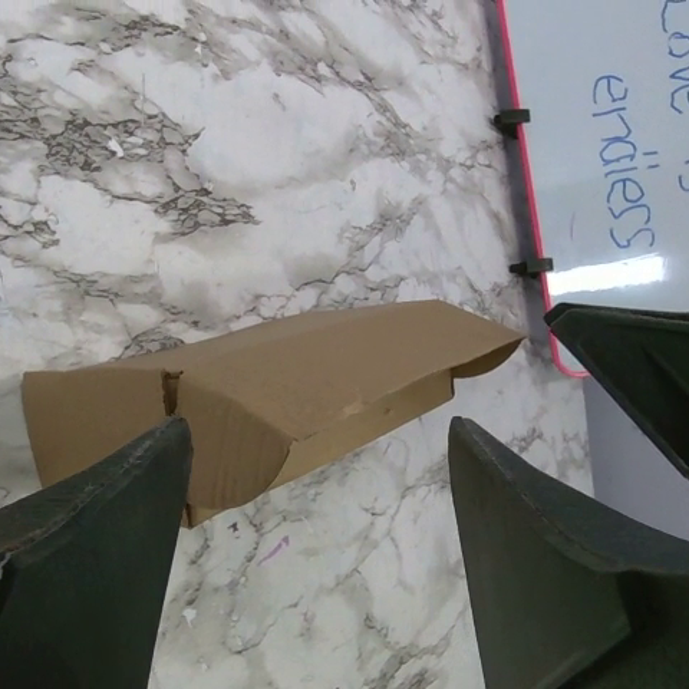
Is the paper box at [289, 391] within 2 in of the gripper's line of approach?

yes

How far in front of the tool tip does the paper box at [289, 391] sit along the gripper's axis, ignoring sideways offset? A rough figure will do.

3 cm

